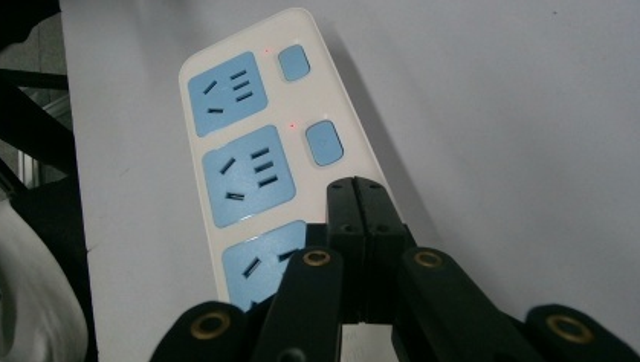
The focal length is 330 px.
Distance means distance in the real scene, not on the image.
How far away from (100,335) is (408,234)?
6.28 inches

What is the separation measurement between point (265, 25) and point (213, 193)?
8.3cm

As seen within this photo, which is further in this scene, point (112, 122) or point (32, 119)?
point (32, 119)

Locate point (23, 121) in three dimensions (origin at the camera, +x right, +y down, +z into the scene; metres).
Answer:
(-0.365, -0.073, 0.404)

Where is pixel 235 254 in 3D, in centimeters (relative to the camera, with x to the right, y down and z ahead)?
(-3.0, 2.6, 11.9)

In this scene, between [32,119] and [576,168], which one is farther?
[32,119]

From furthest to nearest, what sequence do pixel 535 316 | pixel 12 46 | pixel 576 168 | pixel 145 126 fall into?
pixel 12 46 > pixel 145 126 > pixel 576 168 > pixel 535 316

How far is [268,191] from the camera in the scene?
4.90 inches

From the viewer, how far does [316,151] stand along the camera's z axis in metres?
0.125

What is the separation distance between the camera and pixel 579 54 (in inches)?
5.51

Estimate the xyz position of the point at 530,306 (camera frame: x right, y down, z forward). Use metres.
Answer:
(0.074, 0.044, 0.116)

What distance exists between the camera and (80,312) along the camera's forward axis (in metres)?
0.272

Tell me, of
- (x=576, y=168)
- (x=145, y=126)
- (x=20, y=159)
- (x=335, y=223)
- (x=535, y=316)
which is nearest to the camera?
(x=535, y=316)

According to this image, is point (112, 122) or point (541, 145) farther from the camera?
point (112, 122)

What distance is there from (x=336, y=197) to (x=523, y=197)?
0.084 metres

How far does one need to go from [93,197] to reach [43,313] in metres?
0.148

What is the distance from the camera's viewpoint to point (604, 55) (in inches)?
5.39

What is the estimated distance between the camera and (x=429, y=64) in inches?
6.20

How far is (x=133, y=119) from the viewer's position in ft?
0.651

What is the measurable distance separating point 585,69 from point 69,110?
1499 mm

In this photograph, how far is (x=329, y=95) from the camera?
0.132m

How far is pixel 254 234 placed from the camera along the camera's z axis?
0.120 meters

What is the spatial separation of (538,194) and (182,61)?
0.662 feet
